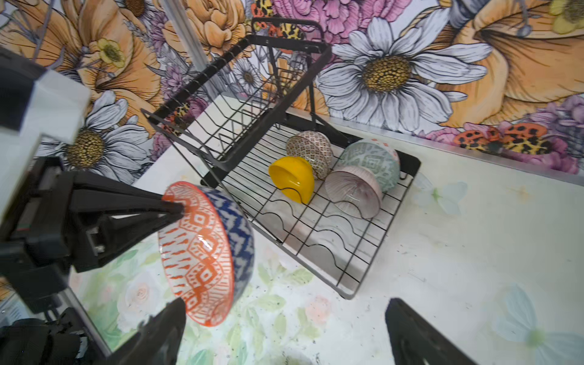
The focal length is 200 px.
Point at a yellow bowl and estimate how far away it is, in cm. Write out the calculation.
Location: (290, 170)
Endpoints: (277, 160), (312, 194)
Size in pixels = sqrt((312 - 277)**2 + (194 - 160)**2) = 49 px
True size ~ 9.4 cm
Depth = focal length * true size / size in pixels = 200 * 9.4 / 49 = 38.4 cm
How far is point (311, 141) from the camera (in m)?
0.409
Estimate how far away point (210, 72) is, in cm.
39.4
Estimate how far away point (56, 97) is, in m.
0.110
